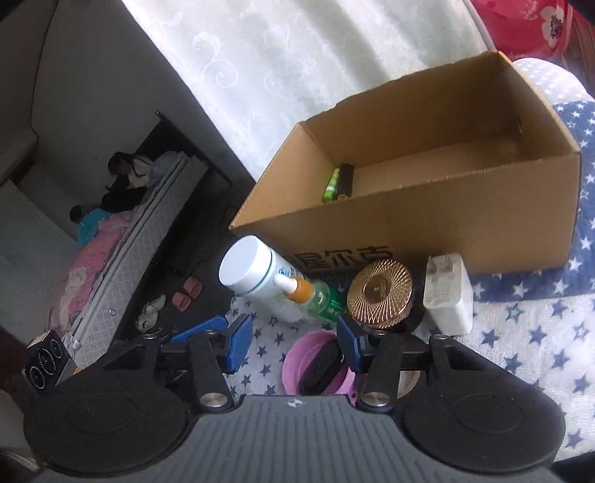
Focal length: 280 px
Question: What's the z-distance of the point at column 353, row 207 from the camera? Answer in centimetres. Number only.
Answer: 18

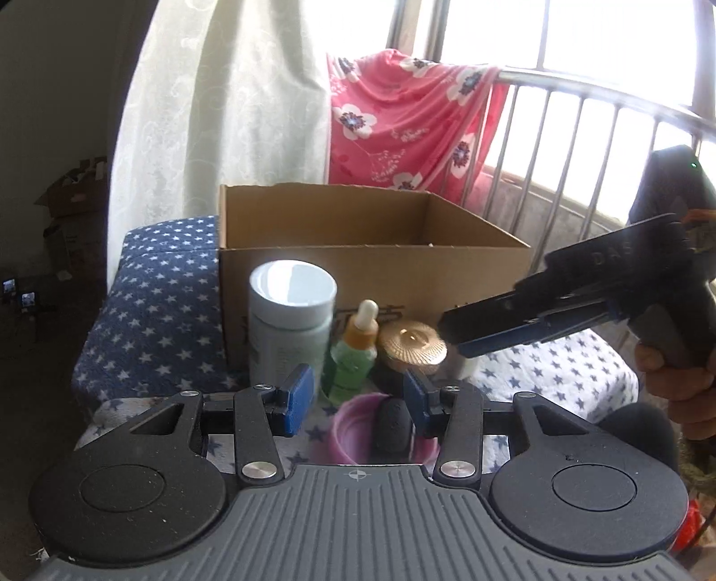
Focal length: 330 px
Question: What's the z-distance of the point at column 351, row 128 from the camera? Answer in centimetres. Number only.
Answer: 137

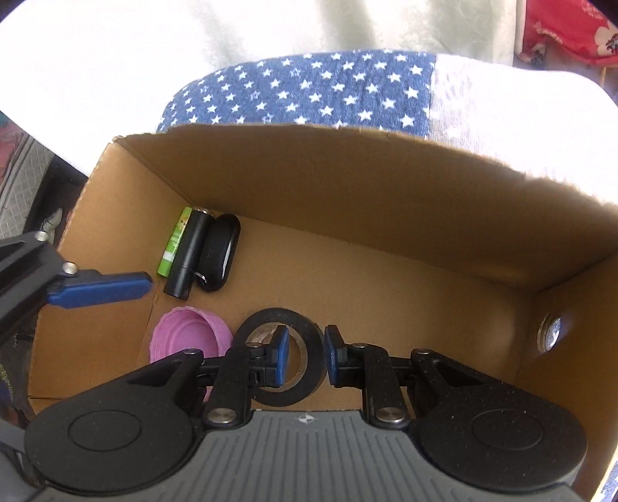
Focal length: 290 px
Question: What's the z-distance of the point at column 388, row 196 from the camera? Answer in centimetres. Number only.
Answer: 12

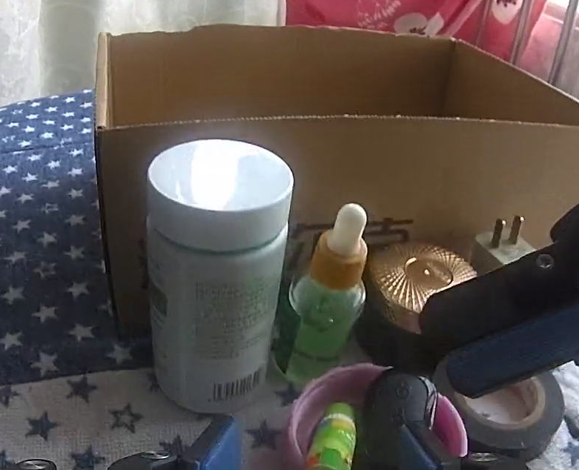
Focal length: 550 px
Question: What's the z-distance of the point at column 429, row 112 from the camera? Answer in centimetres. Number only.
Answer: 48

